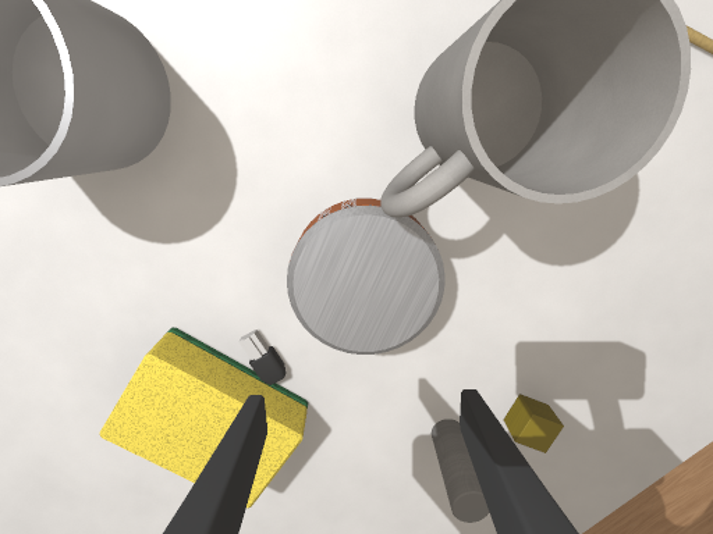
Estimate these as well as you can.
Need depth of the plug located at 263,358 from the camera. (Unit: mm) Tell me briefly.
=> I'd say 259 millimeters.
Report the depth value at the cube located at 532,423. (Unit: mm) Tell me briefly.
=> It's about 263 millimeters away.
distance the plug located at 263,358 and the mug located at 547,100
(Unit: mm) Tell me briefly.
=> About 216 millimeters.
